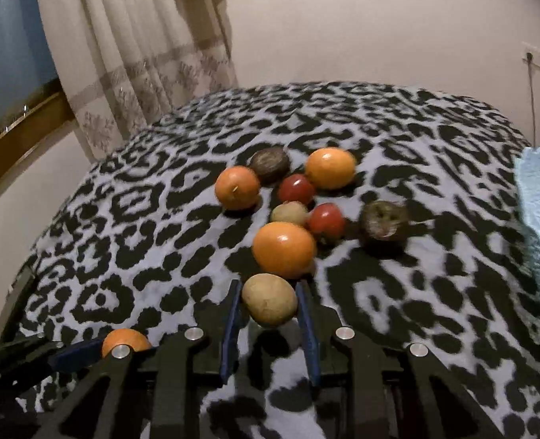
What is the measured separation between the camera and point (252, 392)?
0.113 metres

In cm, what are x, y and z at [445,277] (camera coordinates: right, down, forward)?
(12.0, 3.9, 13.2)

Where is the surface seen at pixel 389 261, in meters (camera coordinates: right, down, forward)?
(0.083, 0.028, 0.153)

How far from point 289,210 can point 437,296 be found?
12.1 cm

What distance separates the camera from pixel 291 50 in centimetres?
95.7

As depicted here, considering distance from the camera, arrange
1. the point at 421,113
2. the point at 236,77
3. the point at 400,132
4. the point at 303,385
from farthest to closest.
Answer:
the point at 236,77 > the point at 421,113 > the point at 400,132 > the point at 303,385

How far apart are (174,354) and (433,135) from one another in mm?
330

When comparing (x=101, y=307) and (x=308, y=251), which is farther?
(x=101, y=307)

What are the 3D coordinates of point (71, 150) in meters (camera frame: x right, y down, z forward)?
(-0.653, -0.236, 0.586)

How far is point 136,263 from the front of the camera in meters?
0.200

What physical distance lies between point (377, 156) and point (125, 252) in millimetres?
274

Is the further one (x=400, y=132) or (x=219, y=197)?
(x=400, y=132)

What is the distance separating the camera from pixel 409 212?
177 millimetres

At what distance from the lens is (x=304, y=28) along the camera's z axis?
851 millimetres

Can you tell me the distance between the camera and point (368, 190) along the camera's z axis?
0.204 m

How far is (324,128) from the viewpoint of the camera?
288 mm

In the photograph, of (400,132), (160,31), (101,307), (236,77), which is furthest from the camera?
(236,77)

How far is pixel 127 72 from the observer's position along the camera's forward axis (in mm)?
564

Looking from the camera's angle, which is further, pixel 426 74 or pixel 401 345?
pixel 426 74

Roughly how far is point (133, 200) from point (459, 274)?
1.121 feet

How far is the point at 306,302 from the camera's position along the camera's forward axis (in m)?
0.102

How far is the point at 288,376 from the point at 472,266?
0.149 metres

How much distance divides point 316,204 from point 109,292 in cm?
20.4
